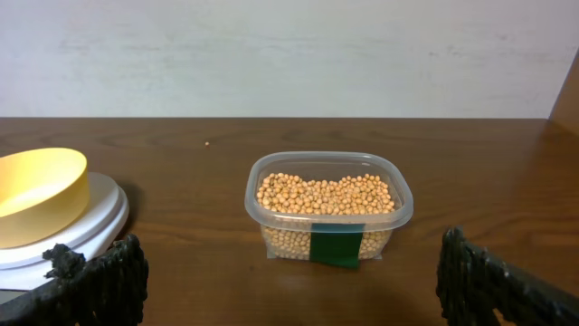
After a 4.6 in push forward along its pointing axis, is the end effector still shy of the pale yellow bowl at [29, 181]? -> yes
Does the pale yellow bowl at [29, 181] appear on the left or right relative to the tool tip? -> left
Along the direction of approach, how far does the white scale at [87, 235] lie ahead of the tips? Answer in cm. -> 15.1 cm
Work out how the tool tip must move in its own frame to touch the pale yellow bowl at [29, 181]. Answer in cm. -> left by 28.5 cm, down by 8.2 cm, forward by 20.8 cm
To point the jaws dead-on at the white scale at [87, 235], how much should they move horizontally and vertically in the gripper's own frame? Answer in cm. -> left by 19.2 cm, down by 11.0 cm
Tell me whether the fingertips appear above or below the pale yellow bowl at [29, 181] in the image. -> below
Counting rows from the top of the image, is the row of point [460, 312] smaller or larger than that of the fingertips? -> larger
